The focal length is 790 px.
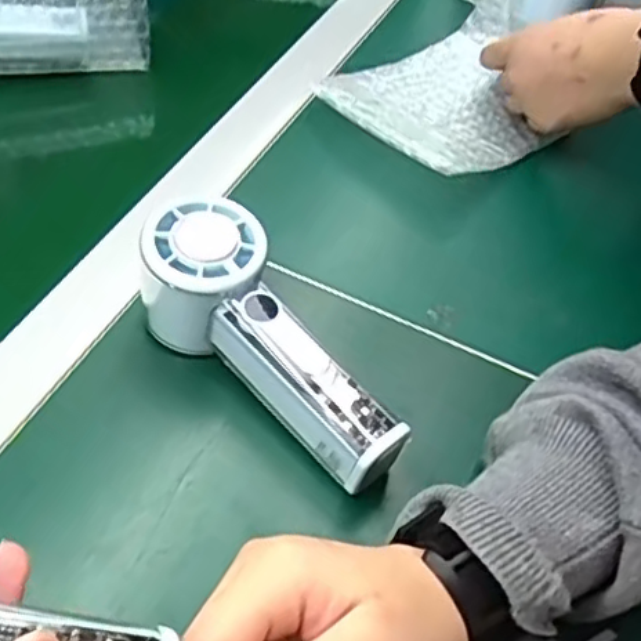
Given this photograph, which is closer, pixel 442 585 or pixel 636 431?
pixel 442 585

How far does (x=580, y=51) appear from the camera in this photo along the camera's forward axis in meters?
0.488

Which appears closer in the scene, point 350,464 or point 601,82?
point 350,464

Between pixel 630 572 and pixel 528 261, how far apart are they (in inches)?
12.67

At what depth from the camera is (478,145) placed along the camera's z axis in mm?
517

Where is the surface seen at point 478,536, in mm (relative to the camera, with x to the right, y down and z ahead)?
(54, 75, 276)

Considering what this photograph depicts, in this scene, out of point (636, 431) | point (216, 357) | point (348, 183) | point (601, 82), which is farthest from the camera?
point (348, 183)

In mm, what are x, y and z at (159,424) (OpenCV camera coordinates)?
(-75, 49, 360)

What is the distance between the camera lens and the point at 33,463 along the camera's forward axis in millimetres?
331

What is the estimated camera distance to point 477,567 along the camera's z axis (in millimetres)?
271

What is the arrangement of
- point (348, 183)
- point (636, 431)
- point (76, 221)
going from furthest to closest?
point (76, 221)
point (348, 183)
point (636, 431)

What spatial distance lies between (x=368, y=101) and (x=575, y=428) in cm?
28.2

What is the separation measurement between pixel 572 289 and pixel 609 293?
25 mm

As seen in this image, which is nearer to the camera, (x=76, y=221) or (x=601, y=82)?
(x=601, y=82)

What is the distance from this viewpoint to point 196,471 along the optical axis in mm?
349

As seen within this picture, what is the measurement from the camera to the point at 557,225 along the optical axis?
21.90 inches

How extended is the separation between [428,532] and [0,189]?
2.413 feet

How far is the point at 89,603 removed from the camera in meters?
0.304

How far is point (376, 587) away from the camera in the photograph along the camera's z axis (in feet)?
0.812

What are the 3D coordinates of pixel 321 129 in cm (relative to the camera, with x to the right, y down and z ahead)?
(0.0, -12.8, 53.7)

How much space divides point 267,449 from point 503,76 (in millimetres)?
331

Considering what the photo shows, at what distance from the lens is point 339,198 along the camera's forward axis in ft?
1.897

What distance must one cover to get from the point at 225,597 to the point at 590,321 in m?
0.429
